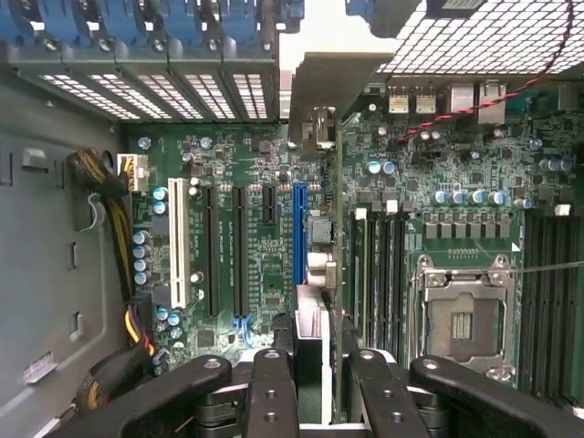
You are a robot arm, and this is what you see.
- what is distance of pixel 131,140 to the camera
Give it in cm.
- 24.1 centimeters
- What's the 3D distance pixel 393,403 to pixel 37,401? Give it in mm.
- 163 millimeters
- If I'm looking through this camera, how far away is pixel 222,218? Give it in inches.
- 9.7 inches
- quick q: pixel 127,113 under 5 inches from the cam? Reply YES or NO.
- NO
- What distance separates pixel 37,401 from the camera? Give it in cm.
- 16.0 centimeters
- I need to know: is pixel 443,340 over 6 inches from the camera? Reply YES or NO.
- YES
